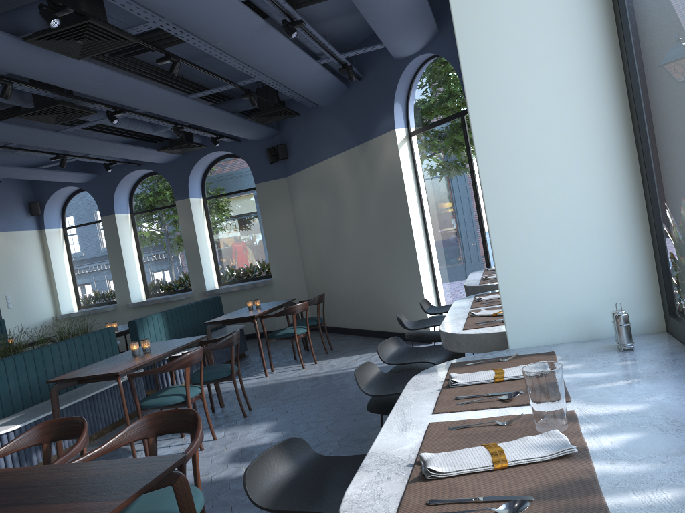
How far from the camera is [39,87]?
5853 millimetres

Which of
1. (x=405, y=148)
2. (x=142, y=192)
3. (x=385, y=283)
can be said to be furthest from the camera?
(x=142, y=192)

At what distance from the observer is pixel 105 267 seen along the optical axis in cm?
1182

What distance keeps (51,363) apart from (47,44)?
296cm

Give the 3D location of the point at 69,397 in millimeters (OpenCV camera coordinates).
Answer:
(-2561, 1326, 5559)

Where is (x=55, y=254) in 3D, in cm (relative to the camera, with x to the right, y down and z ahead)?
(-566, -3, 1169)

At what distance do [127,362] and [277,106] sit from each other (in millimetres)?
4595

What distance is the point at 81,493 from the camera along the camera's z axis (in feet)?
6.71

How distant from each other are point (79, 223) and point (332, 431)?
9166 millimetres

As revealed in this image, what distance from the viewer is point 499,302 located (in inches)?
118

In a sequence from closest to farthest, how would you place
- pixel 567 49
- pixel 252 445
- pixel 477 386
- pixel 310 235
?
1. pixel 477 386
2. pixel 567 49
3. pixel 252 445
4. pixel 310 235

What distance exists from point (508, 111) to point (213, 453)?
3.67m

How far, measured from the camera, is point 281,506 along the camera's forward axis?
5.44ft

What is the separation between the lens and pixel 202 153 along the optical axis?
1053cm

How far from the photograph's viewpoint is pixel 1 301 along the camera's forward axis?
410 inches

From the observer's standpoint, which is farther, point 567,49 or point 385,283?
point 385,283

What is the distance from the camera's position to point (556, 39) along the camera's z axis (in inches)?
73.5

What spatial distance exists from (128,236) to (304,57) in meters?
6.51

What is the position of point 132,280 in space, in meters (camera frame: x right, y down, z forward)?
(-4.00, 0.45, 11.27)

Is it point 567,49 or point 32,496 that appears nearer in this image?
point 567,49

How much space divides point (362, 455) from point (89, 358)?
5137mm

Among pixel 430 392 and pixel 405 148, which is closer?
pixel 430 392

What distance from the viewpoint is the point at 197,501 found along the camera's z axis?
8.39ft
